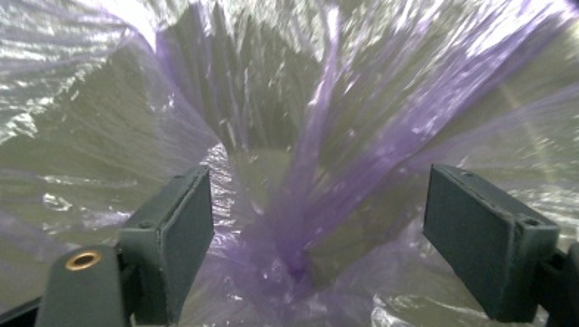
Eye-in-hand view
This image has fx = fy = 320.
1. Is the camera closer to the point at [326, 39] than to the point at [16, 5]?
No
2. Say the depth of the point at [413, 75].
0.133 metres
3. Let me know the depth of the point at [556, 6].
0.108 metres
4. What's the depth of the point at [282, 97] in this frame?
0.126 metres
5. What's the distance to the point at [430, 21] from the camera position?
0.124 metres
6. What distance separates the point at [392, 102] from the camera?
0.141 metres
